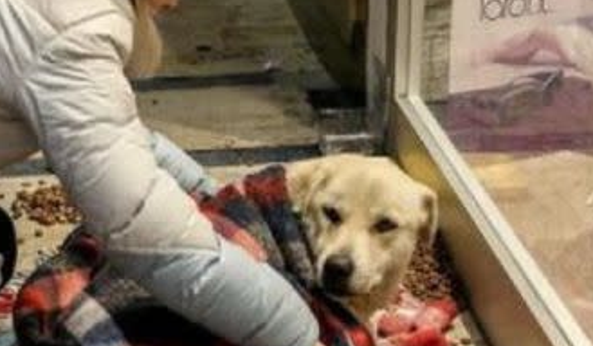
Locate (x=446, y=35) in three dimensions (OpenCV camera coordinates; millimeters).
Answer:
(233, -215, 2192)

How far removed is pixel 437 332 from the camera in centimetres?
183

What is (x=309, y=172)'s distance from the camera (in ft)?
5.70

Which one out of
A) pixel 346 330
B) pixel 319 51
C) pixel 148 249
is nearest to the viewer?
pixel 148 249

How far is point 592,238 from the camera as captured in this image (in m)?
1.89

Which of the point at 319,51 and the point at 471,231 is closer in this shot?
the point at 471,231

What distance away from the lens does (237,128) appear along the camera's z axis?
261cm

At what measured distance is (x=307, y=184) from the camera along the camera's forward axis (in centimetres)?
173

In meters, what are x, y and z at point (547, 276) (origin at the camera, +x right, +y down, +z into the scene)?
(0.32, 0.13, 1.81)

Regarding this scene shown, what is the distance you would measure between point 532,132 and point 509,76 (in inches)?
3.7

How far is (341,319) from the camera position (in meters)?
1.60

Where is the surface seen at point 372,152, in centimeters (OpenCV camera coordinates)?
(13, -4, 243)

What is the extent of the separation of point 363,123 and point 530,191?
0.58 metres

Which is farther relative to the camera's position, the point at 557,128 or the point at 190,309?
the point at 557,128

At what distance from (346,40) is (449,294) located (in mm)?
884

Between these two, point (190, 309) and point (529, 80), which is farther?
point (529, 80)

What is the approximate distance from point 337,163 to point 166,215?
44 centimetres

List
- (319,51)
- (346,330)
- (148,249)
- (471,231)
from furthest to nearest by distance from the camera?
(319,51)
(471,231)
(346,330)
(148,249)

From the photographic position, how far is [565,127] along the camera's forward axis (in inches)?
81.7

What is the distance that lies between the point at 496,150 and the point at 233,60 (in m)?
1.00

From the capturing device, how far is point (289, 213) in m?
1.68

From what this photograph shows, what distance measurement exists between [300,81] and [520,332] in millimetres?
1182

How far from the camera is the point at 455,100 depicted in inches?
86.7
